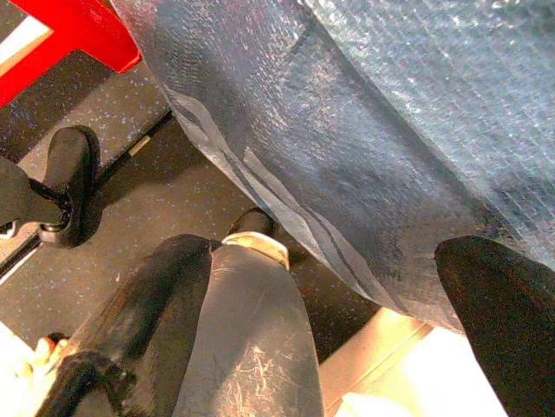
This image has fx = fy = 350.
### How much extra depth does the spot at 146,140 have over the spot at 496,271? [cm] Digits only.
50.2

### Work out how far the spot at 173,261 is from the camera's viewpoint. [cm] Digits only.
7.5

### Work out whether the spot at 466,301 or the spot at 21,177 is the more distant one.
spot at 21,177

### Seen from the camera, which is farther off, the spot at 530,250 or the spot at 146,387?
spot at 530,250

